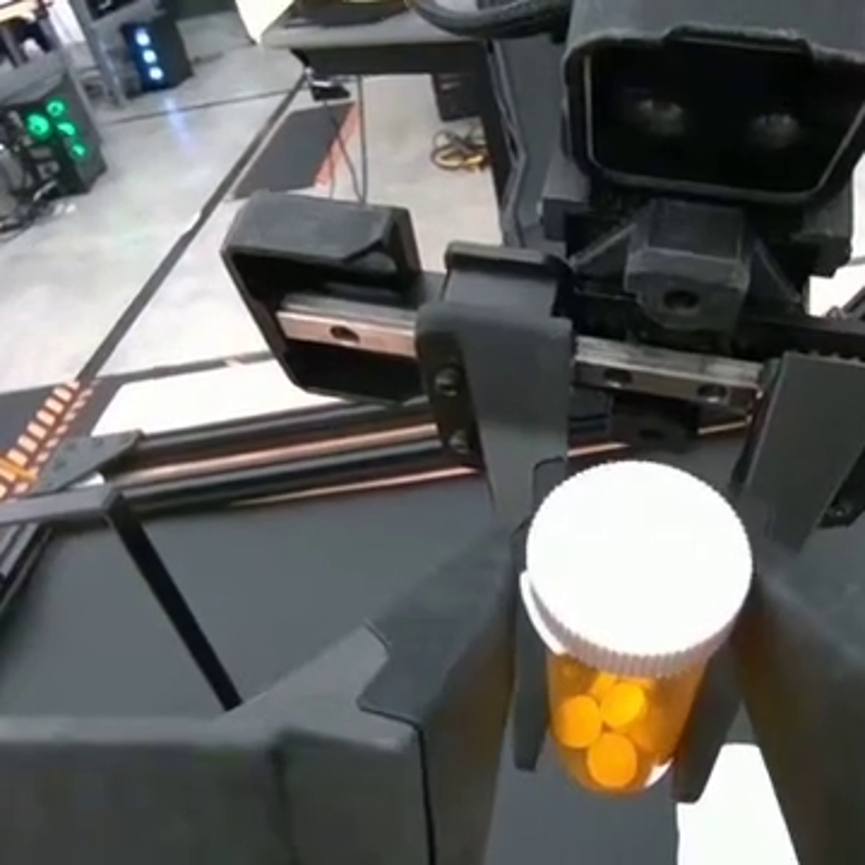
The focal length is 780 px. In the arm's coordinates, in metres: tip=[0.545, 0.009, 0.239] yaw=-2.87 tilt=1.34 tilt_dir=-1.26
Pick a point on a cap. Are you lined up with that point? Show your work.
Cap: at (640, 563)
Going straight down, the gripper lands at: (617, 576)
Offset right in the image ≈ 0.003 m
Offset up in the image ≈ -0.012 m
Image right, in the arm's axes = (cos(yaw), sin(yaw)) = (cos(-2.87), sin(-2.87)) = (-0.963, -0.268)
Image up, in the arm's axes = (-sin(yaw), cos(yaw)) = (0.268, -0.963)
Move = offset right × image right + offset up × image up = 0.003 × (-0.963, -0.268) + (-0.012) × (0.268, -0.963) = (-0.006, 0.011) m
New position = tip + move = (0.545, 0.009) + (-0.006, 0.011) = (0.539, 0.020) m
Distance to move = √((-0.006)² + 0.011²) = 0.013 m
Lined up (within 0.02 m)? 0.013 < 0.02, so yes
